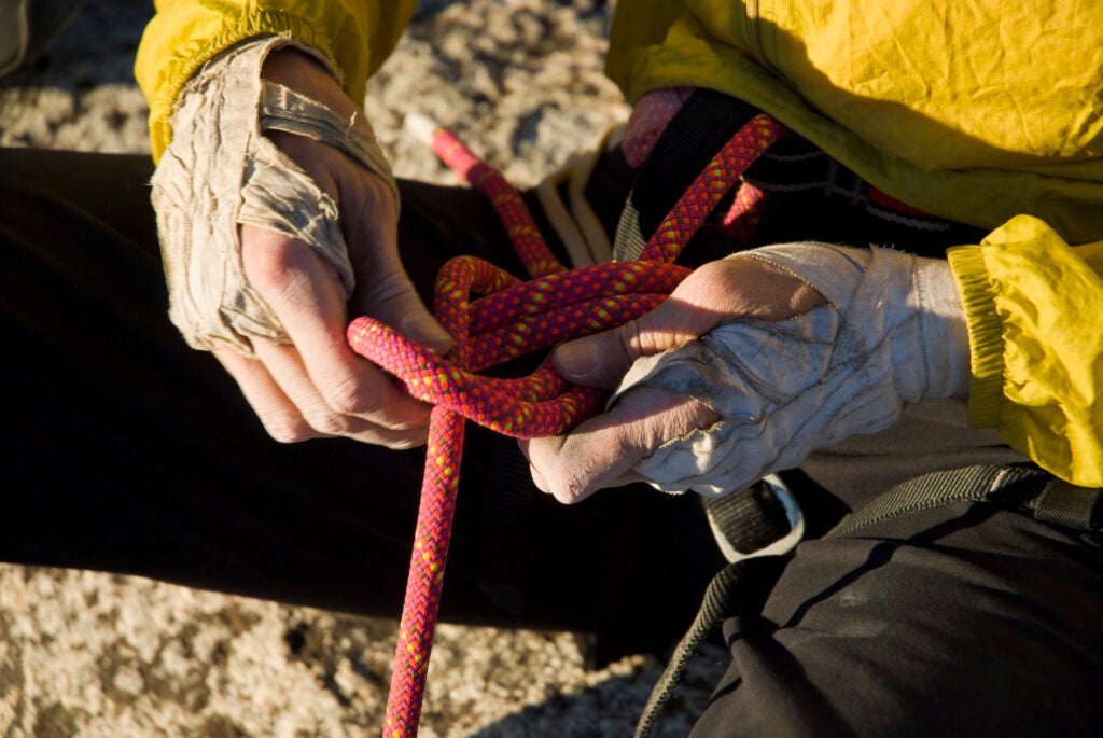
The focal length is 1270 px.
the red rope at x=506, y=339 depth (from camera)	34.1 centimetres
